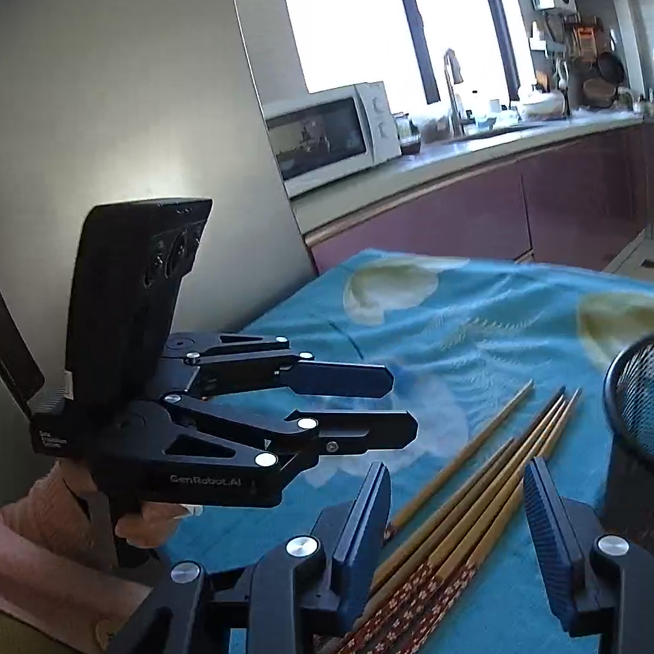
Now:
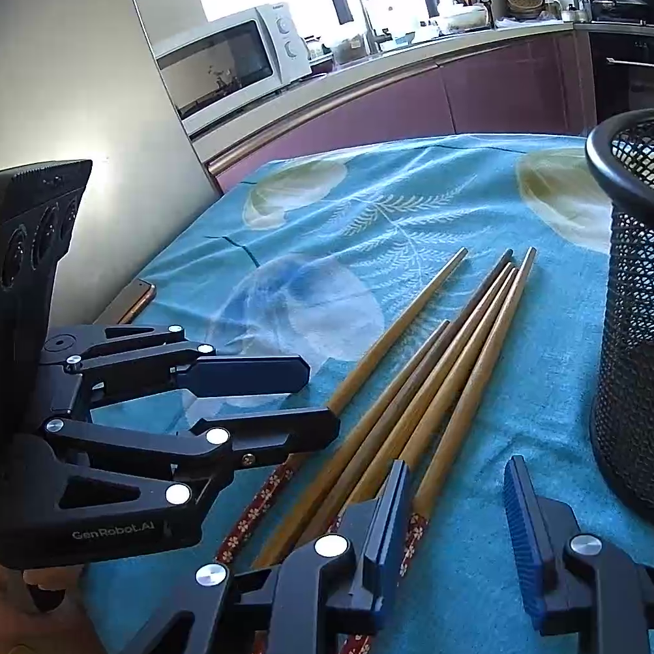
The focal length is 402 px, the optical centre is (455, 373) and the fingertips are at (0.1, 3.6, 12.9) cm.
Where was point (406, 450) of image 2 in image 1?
[471, 532]
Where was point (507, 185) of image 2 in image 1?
[568, 323]
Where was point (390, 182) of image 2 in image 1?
[477, 305]
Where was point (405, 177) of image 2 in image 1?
[489, 302]
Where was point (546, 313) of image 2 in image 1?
[581, 438]
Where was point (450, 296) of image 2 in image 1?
[518, 417]
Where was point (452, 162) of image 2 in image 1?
[527, 294]
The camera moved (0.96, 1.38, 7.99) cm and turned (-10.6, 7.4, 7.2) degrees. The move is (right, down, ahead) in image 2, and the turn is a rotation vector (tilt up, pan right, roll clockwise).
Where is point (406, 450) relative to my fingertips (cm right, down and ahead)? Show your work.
Same point in image 1: (471, 532)
Lens distortion: too large to triangulate
Depth by eye ~ 13.8 cm
Right of the camera = (x - centre x) * depth / focal length = (406 - 455) * 13.8 / 402 = -1.7 cm
Down from the camera = (y - centre y) * depth / focal length = (450 - 373) * 13.8 / 402 = 2.6 cm
From the fingertips = (right, down, depth) - fingertips = (-1.7, 2.6, 13.8) - (0.1, 3.6, 12.9) = (-1.8, -1.0, 0.9) cm
Would the fingertips close on that exact spot? maybe
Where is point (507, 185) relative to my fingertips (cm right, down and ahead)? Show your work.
Same point in image 1: (568, 323)
Lens distortion: too large to triangulate
Depth by eye ~ 24.9 cm
Right of the camera ~ 3.5 cm
Down from the camera ~ -12.7 cm
From the fingertips = (right, down, depth) - fingertips = (3.5, -12.7, 24.9) - (0.1, 3.6, 12.9) = (3.4, -16.3, 12.0) cm
Would the fingertips close on that exact spot? no
